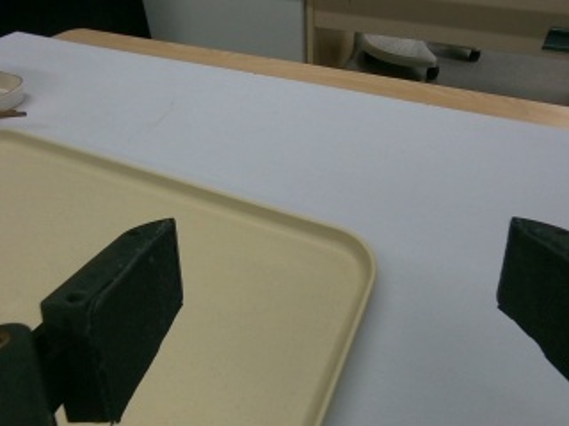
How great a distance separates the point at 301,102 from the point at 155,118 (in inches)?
5.80

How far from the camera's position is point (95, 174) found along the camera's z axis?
32.2 centimetres

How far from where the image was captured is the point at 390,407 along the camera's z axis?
182mm

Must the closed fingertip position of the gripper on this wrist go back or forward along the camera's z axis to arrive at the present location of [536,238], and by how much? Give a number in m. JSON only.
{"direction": "back", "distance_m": 0.029}

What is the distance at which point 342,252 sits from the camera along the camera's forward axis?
0.248 meters

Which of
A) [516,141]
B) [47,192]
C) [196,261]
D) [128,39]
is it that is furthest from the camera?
[128,39]

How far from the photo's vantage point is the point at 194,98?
1.366ft

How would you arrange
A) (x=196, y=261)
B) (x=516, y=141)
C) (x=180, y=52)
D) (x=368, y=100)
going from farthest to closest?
(x=180, y=52) > (x=368, y=100) > (x=516, y=141) > (x=196, y=261)

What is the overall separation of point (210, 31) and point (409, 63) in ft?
2.866

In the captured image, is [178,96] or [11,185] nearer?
[11,185]

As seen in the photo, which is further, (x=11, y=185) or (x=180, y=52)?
(x=180, y=52)

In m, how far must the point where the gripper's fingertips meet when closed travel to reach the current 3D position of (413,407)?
0.121

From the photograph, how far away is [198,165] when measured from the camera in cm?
32.8

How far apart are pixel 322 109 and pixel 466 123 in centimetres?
13.9

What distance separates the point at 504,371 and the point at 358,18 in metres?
1.396

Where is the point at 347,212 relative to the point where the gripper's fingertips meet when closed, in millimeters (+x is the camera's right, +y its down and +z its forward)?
(31, -7, 168)

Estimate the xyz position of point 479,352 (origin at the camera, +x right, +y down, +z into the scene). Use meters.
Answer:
(0.103, 0.074, 0.198)

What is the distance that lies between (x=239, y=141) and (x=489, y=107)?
0.285 meters

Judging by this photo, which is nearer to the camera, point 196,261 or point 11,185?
point 196,261

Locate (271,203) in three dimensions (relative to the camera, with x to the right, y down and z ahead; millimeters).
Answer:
(-9, -7, 290)

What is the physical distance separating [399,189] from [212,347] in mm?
178

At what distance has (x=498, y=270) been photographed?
0.771ft

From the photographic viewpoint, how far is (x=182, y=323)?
21.9 cm

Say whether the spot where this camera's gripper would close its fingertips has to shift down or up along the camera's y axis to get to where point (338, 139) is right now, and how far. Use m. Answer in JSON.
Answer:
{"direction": "up", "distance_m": 0.073}

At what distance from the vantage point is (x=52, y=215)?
0.946ft

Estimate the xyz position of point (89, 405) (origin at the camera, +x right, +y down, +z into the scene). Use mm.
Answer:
(-32, 31, 64)

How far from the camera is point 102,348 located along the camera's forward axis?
0.064m
